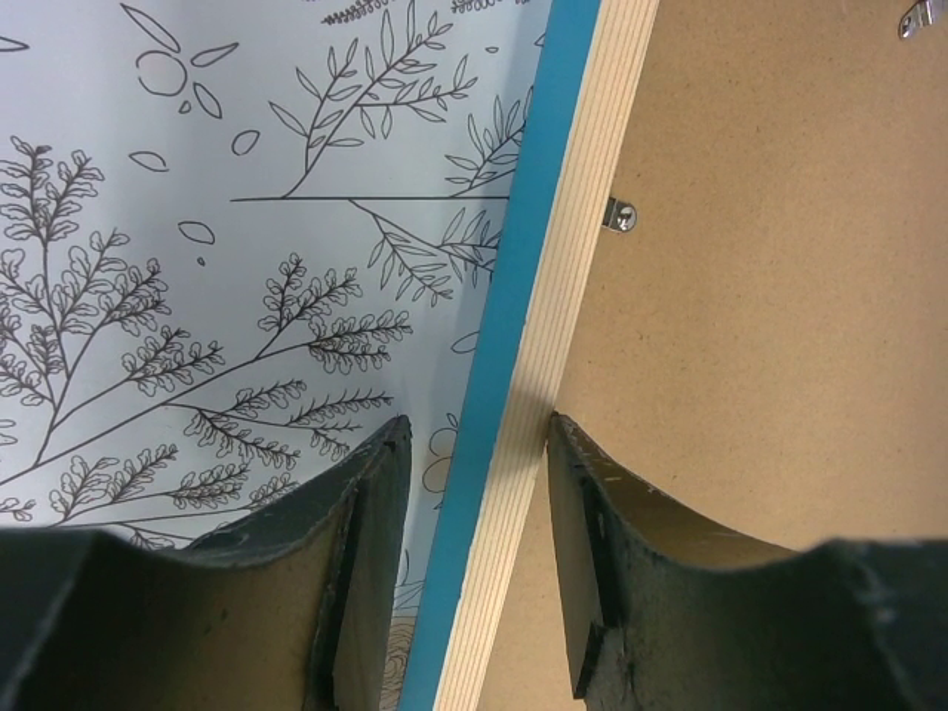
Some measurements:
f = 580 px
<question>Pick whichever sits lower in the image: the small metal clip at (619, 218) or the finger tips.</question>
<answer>the finger tips</answer>
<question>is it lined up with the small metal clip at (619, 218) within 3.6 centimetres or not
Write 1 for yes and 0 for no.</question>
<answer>0</answer>
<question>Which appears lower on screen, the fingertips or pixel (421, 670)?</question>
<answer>pixel (421, 670)</answer>
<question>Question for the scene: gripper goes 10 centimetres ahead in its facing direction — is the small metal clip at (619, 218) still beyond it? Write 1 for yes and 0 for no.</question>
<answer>0</answer>
